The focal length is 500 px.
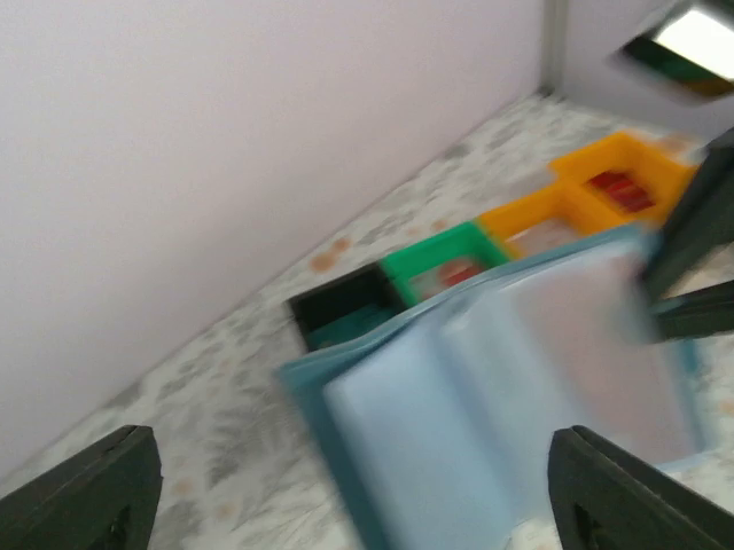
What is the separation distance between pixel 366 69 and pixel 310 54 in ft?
0.31

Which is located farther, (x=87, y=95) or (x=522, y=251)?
(x=522, y=251)

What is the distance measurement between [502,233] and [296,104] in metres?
0.29

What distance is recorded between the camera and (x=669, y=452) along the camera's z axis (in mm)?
196

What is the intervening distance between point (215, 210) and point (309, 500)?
339mm

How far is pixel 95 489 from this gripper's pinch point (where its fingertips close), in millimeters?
45

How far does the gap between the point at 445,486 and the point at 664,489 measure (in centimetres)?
13.0

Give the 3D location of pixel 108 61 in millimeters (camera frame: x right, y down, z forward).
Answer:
(-234, -193, 434)

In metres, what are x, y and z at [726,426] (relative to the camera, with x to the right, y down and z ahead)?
(0.321, 0.136, 0.454)

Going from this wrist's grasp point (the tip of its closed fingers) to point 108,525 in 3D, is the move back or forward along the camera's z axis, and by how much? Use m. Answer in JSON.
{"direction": "back", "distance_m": 0.019}

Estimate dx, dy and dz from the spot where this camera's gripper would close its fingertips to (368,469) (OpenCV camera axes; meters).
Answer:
(0.003, 0.035, 0.082)

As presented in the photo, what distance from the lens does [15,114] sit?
1.333 ft

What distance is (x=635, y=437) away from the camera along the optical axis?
197 millimetres

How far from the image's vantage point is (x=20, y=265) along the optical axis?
0.47 metres

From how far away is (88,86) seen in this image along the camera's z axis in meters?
0.43

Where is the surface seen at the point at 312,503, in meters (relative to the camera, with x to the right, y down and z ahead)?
(-0.053, 0.220, 0.476)

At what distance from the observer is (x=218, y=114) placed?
0.53 metres

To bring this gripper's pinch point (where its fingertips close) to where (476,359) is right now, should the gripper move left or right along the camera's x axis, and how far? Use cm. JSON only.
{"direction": "right", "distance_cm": 4.4}

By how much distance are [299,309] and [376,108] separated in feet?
1.02

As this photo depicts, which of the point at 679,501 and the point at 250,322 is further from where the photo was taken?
the point at 250,322

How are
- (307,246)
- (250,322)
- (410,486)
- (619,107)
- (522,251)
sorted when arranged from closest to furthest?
1. (410,486)
2. (522,251)
3. (250,322)
4. (307,246)
5. (619,107)

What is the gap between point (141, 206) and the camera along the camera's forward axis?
521 millimetres

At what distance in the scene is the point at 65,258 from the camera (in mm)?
492

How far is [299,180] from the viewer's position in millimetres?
651

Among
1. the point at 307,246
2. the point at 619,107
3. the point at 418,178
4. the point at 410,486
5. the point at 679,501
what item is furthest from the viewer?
the point at 619,107

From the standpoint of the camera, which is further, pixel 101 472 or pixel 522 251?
pixel 522 251

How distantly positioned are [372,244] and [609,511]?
2.097 feet
